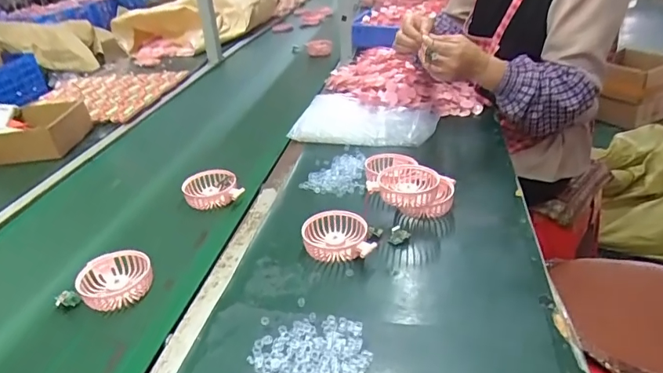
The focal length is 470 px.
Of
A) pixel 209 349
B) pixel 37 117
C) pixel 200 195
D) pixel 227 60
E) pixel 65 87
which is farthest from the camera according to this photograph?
pixel 227 60

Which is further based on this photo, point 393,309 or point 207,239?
point 207,239

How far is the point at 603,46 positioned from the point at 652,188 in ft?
3.322

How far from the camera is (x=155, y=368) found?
1.630 ft

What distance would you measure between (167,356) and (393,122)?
2.051 feet

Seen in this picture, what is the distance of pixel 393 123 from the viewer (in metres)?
0.950

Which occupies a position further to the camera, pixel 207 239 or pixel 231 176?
pixel 231 176

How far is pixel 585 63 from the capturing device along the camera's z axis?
0.881 meters

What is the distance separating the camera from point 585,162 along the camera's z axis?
3.805 ft

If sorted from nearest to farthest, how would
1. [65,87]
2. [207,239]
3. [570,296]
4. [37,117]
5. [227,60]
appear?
[207,239] < [570,296] < [37,117] < [65,87] < [227,60]

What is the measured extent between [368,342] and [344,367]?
4.1 cm

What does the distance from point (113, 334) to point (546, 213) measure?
965 mm

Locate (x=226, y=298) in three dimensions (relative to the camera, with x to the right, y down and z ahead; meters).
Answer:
(-0.129, 0.137, 0.575)

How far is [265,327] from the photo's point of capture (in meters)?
0.528

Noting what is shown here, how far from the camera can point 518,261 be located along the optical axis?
23.77 inches

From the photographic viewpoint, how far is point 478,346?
1.608 ft

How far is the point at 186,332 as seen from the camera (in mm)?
533

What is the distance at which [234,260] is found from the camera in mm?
649

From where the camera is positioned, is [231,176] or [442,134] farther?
[442,134]

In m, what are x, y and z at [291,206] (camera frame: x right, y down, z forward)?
(-0.065, 0.033, 0.759)

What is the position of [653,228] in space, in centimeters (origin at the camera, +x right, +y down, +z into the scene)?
(109.2, 14.4, 158.0)

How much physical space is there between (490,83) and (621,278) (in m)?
0.450

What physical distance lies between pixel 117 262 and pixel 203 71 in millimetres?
911
